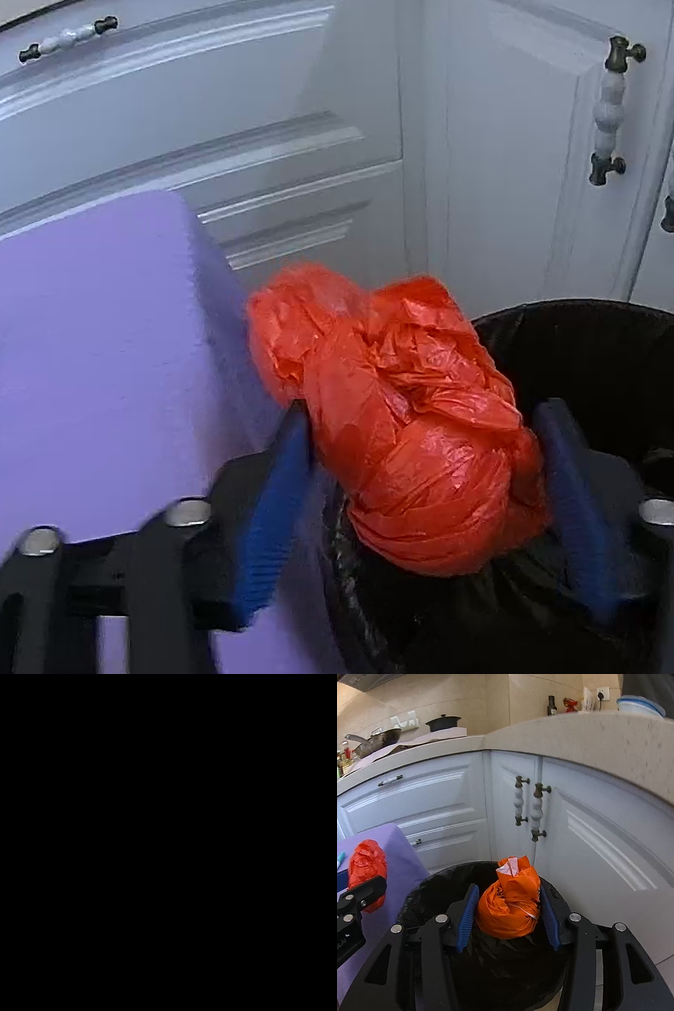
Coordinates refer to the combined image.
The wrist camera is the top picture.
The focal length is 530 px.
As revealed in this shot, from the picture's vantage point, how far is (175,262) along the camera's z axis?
9.94 inches

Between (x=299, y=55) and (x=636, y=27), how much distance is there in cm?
39.9

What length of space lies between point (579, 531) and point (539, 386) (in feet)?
0.827

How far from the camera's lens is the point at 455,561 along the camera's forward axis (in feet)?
0.330

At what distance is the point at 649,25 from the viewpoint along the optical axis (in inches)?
10.11

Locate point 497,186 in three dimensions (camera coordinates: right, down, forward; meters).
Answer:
(0.174, -0.165, 0.542)

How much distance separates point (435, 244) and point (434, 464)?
2.333 feet

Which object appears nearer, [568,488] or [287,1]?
[568,488]

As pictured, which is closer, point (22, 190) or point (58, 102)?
point (58, 102)

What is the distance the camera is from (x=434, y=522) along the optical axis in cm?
9.7

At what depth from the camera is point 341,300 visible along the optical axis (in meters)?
0.126

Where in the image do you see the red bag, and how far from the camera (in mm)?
[410, 422], 103 mm

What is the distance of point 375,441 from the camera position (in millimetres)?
101

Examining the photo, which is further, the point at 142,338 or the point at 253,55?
the point at 253,55

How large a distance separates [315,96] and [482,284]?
0.322 meters

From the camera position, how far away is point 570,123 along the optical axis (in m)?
0.382

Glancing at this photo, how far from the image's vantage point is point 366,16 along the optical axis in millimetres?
541

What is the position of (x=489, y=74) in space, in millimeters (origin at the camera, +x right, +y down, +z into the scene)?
(150, -268, 474)
